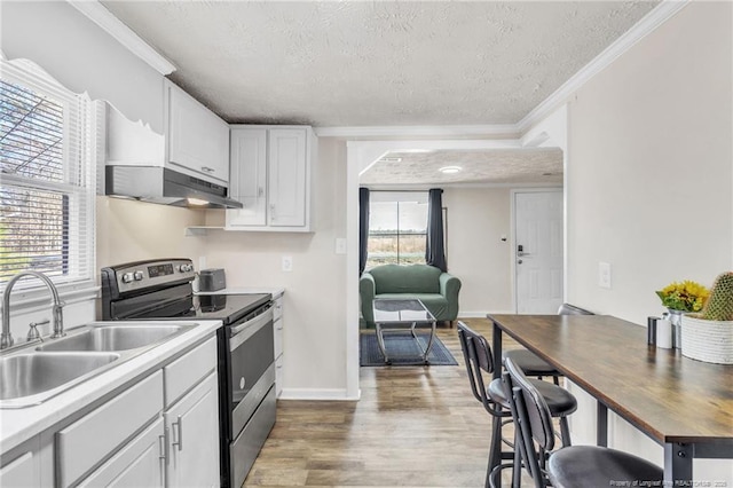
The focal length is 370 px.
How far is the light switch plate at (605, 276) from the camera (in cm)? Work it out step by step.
Edge pixels: (604, 262), (604, 288)
True span ~ 13.8 cm
Span in the image = 288 - 262 = 26 px
Depth = focal length * true span / span in the image = 370 * 13.8 / 26 = 196.4 cm
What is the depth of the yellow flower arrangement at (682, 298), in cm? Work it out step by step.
Edge pixels: (656, 291), (707, 299)
True span ~ 17.7 cm
Span in the image = sqrt((707 - 656)**2 + (299 - 291)**2) = 52 px
Depth = focal length * true span / span in the image = 370 * 17.7 / 52 = 125.9 cm
